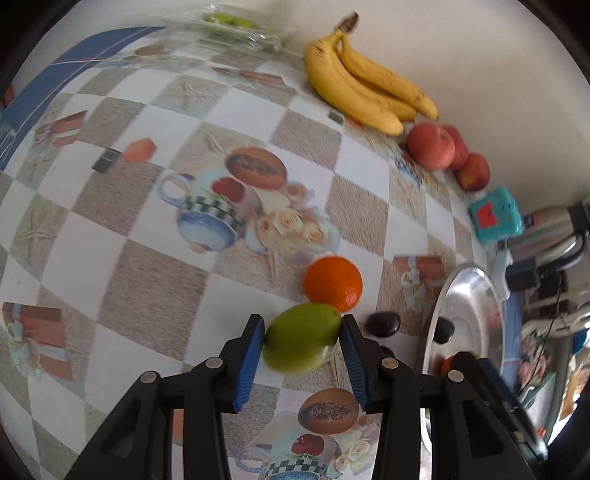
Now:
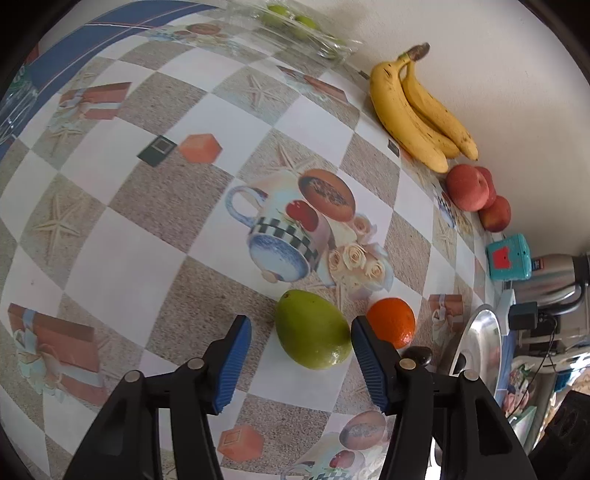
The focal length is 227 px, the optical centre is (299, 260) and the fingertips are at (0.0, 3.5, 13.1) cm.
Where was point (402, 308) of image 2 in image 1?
[340, 265]
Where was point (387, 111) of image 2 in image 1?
[323, 84]
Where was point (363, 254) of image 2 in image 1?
[298, 218]
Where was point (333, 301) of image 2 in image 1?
[265, 266]
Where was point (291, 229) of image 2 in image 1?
[217, 203]
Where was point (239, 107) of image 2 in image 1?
[172, 110]
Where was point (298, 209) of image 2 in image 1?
[223, 185]
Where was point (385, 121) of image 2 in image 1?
[323, 94]
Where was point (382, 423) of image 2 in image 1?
[353, 405]
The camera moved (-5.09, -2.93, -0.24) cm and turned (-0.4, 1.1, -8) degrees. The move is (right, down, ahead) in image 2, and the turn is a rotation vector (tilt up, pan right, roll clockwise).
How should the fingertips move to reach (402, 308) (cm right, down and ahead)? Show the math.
In image 1: (340, 265)
Lens distortion: too large to triangulate
Depth by eye ≈ 14.6 cm
Right of the camera ≈ 7.3 cm
Down from the camera ≈ 3.4 cm
From the fingertips = (right, down, depth) - fingertips = (7.3, 3.4, 14.6) - (0.0, 3.5, 13.1) = (7.3, -0.1, 1.5) cm
Would the fingertips close on that exact spot? no
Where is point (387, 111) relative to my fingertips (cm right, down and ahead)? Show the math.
In image 1: (323, 84)
Lens distortion: too large to triangulate
Depth by eye ≈ 21.3 cm
Right of the camera ≈ 10.6 cm
Down from the camera ≈ -17.7 cm
From the fingertips = (right, down, depth) - fingertips = (10.6, -17.7, 21.3) - (0.0, 3.5, 13.1) = (10.6, -21.2, 8.2) cm
Would the fingertips close on that exact spot? no
